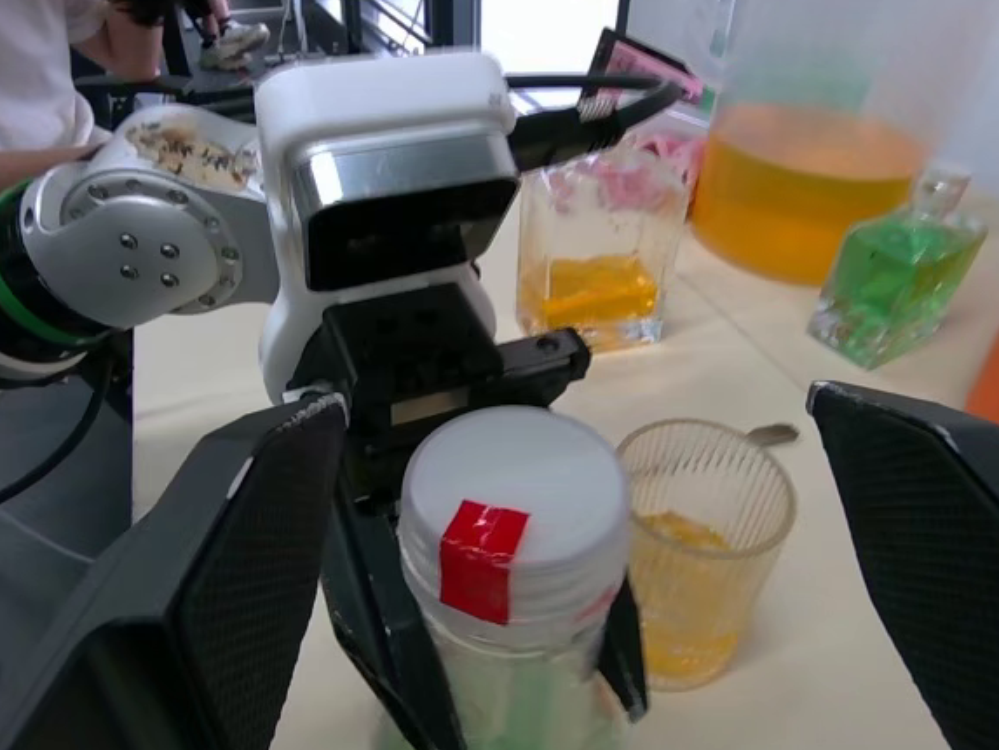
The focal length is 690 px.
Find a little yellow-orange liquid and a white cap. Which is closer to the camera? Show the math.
Little yellow-orange liquid: at (691, 644), depth ≈ 25.6 cm
White cap: at (516, 499), depth ≈ 10.3 cm
Comparison: 10.3 < 25.6
Closer to the camera: white cap
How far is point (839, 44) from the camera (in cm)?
45.7
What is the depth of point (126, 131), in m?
0.219
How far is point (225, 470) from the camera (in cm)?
6.9
